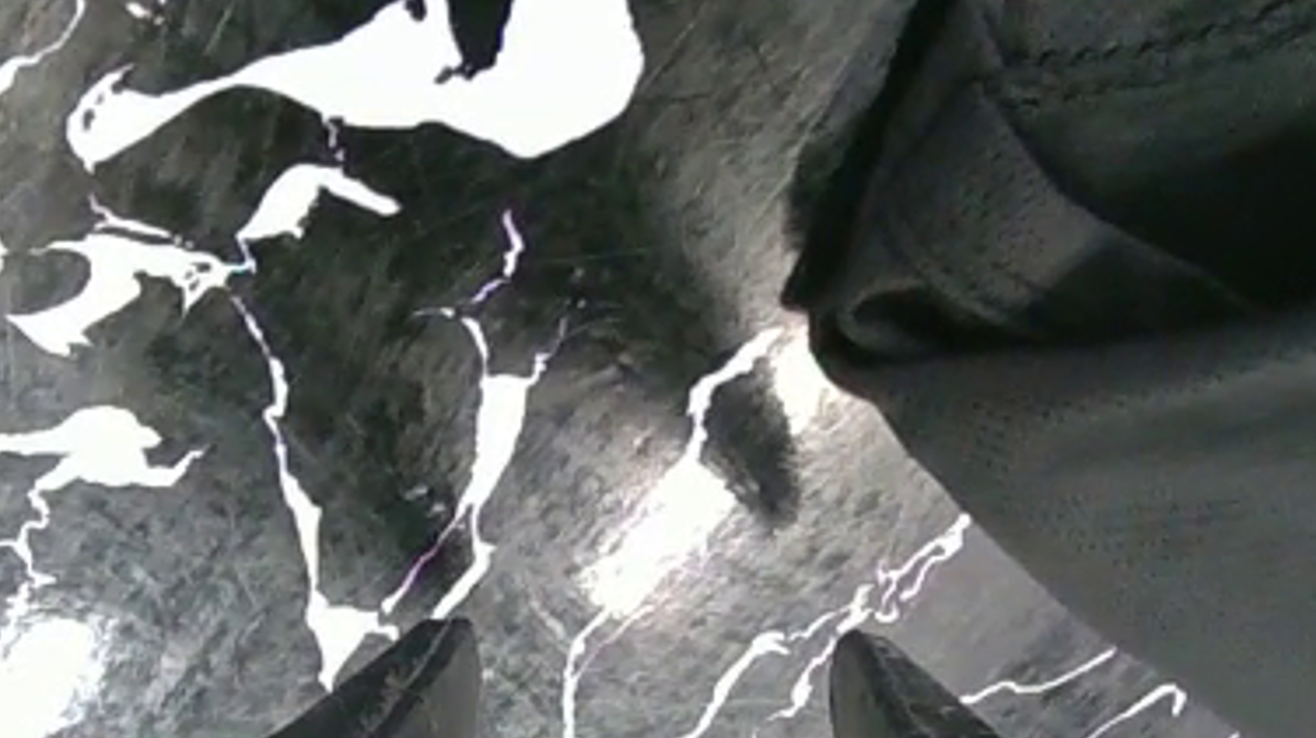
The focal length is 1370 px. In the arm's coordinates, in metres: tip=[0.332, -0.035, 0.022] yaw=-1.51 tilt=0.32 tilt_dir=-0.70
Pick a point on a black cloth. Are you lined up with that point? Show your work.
Black cloth: at (1314, 281)
Going straight down, the gripper lands at: (628, 583)
Gap right in the picture ≈ 0.075 m
Gap up in the picture ≈ 0.035 m
Picture right, in the arm's axes = (cos(yaw), sin(yaw)) = (cos(-1.51), sin(-1.51)) = (0.061, -0.998)
Picture up, in the arm's axes = (-sin(yaw), cos(yaw)) = (0.998, 0.061)
Move = gap right × picture right + gap up × picture up = 0.075 × (0.061, -0.998) + 0.035 × (0.998, 0.061) = (0.040, -0.073) m
New position = tip + move = (0.332, -0.035) + (0.040, -0.073) = (0.372, -0.108) m
Length of the move = √(0.040² + (-0.073)²) = 0.083 m
Lined up (within 0.02 m)? 0.083 ≥ 0.02, so no
